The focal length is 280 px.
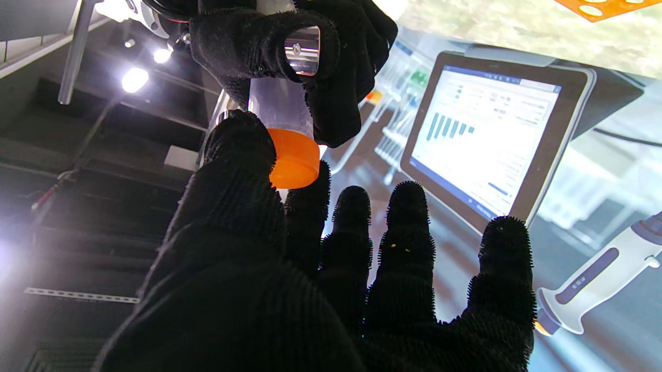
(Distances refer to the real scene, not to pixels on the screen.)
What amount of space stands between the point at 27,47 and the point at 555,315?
5273 millimetres

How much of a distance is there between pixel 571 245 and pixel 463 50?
573 millimetres

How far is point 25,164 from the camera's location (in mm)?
2860

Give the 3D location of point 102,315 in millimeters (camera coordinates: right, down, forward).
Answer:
(-1610, 931, 1994)

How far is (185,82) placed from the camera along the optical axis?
4.10 metres

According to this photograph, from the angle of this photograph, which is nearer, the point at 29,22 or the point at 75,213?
the point at 29,22

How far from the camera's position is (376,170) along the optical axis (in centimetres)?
91.4

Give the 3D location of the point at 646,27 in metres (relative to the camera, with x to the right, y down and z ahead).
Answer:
(0.335, -0.166, 0.287)

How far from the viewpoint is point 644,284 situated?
1.361 feet

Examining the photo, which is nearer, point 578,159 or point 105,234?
point 578,159

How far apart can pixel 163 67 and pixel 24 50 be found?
1.47m

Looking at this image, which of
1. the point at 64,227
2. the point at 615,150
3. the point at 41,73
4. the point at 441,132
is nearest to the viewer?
the point at 615,150

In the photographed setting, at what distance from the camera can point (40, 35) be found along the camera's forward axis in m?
0.88

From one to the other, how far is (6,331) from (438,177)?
2.62 m

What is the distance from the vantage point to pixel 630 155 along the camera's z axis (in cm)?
46.6

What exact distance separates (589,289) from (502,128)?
35.7 cm

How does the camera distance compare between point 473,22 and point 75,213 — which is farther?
point 75,213

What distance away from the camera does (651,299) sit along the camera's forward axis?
1.327 ft

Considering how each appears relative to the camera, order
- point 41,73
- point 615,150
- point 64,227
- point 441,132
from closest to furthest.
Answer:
point 615,150, point 441,132, point 64,227, point 41,73

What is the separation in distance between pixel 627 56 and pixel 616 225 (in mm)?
270

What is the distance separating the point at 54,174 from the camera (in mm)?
2910

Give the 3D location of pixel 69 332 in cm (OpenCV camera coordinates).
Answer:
(-169.4, 96.8, 181.7)

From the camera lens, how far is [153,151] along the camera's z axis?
401.7 cm
